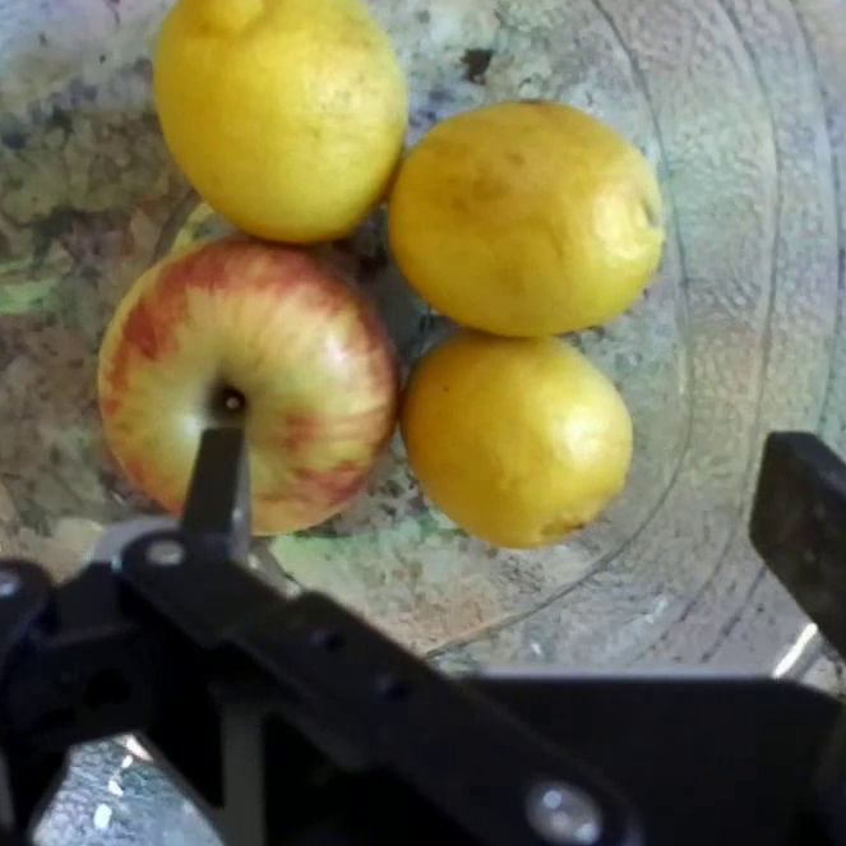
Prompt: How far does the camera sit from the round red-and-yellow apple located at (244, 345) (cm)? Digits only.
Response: 23.1

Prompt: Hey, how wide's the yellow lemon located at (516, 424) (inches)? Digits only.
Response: 2.3

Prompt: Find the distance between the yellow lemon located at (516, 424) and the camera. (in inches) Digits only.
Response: 8.9

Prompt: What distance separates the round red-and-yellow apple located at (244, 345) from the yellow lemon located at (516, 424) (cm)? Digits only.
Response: 6.9

